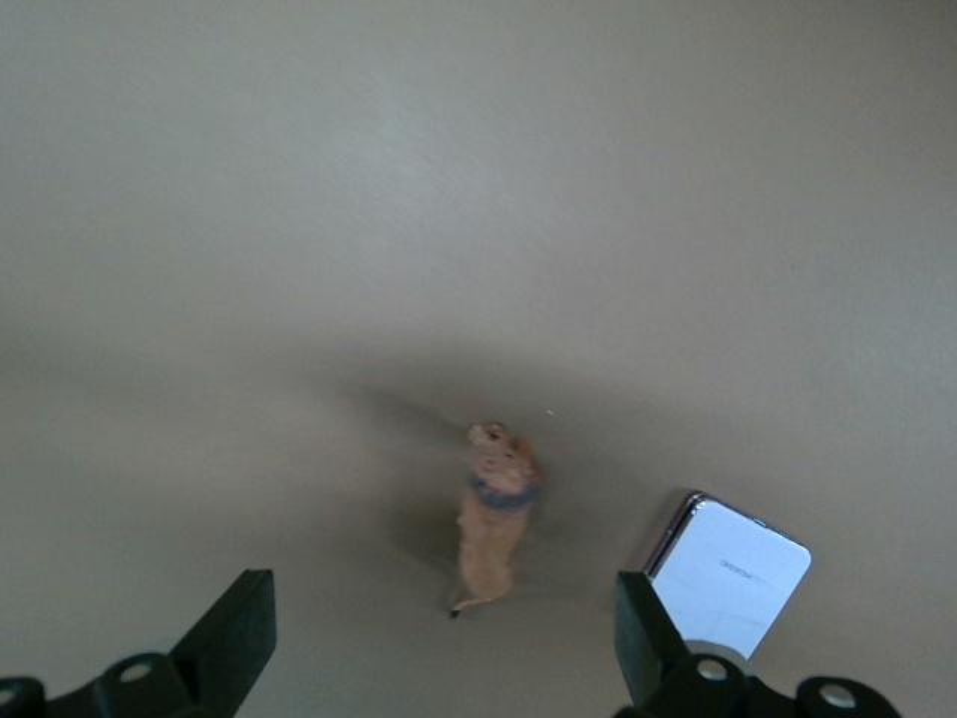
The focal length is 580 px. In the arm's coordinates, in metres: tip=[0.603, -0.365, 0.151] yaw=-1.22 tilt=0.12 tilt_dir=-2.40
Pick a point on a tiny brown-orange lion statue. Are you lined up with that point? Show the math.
Tiny brown-orange lion statue: pixel (498, 531)
Where the gripper would land: (451, 423)
Error right in the picture ≈ 0.022 m
Error up in the picture ≈ -0.040 m
Picture right, in the arm's axes = (cos(yaw), sin(yaw)) = (cos(-1.22), sin(-1.22)) = (0.344, -0.939)
Picture up, in the arm's axes = (-sin(yaw), cos(yaw)) = (0.939, 0.344)
Move = error right × picture right + error up × picture up = 0.022 × (0.344, -0.939) + (-0.040) × (0.939, 0.344) = (-0.030, -0.034) m
Target = tip + move = (0.603, -0.365) + (-0.030, -0.034) = (0.573, -0.399) m
Distance to move = √((-0.030)² + (-0.034)²) = 0.045 m
Lined up (within 0.02 m)? 0.045 ≥ 0.02, so no
